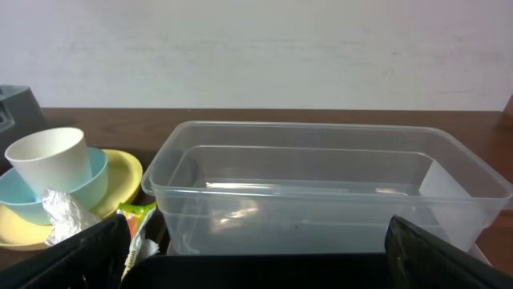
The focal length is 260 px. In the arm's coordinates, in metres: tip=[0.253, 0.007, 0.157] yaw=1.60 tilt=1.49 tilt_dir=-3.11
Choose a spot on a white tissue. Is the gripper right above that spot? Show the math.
White tissue: pixel (72, 219)
Spot straight below the gripper: below the image
Gap right in the image ~ -0.181 m
Gap up in the image ~ 0.115 m
Image right, in the arm's axes = (cos(yaw), sin(yaw)) = (cos(1.60), sin(1.60)) = (-0.029, 1.000)
Image up, in the arm's axes = (-sin(yaw), cos(yaw)) = (-1.000, -0.029)
Move = gap right * image right + gap up * image up = -0.181 * (-0.029, 1.000) + 0.115 * (-1.000, -0.029) = (-0.110, -0.184) m
New position = tip + move = (0.253, 0.007) + (-0.110, -0.184) = (0.143, -0.177) m
Distance to move = sqrt((-0.110)**2 + (-0.184)**2) = 0.214 m
Lined up (within 0.02 m)? 0.214 >= 0.02, so no
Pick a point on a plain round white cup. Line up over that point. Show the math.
Plain round white cup: pixel (52, 157)
Spot straight below the gripper: below the image
Gap right in the image ~ -0.223 m
Gap up in the image ~ 0.171 m
Image right, in the arm's axes = (cos(yaw), sin(yaw)) = (cos(1.60), sin(1.60)) = (-0.029, 1.000)
Image up, in the arm's axes = (-sin(yaw), cos(yaw)) = (-1.000, -0.029)
Move = gap right * image right + gap up * image up = -0.223 * (-0.029, 1.000) + 0.171 * (-1.000, -0.029) = (-0.165, -0.228) m
New position = tip + move = (0.253, 0.007) + (-0.165, -0.228) = (0.088, -0.221) m
Distance to move = sqrt((-0.165)**2 + (-0.228)**2) = 0.281 m
Lined up before moving (within 0.02 m)? 0.281 >= 0.02, so no
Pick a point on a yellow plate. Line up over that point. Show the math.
Yellow plate: pixel (24, 236)
Spot straight below the gripper: below the image
Gap right in the image ~ -0.266 m
Gap up in the image ~ 0.137 m
Image right, in the arm's axes = (cos(yaw), sin(yaw)) = (cos(1.60), sin(1.60)) = (-0.029, 1.000)
Image up, in the arm's axes = (-sin(yaw), cos(yaw)) = (-1.000, -0.029)
Move = gap right * image right + gap up * image up = -0.266 * (-0.029, 1.000) + 0.137 * (-1.000, -0.029) = (-0.129, -0.270) m
New position = tip + move = (0.253, 0.007) + (-0.129, -0.270) = (0.124, -0.263) m
Distance to move = sqrt((-0.129)**2 + (-0.270)**2) = 0.299 m
Lined up before moving (within 0.02 m)? 0.299 >= 0.02, so no
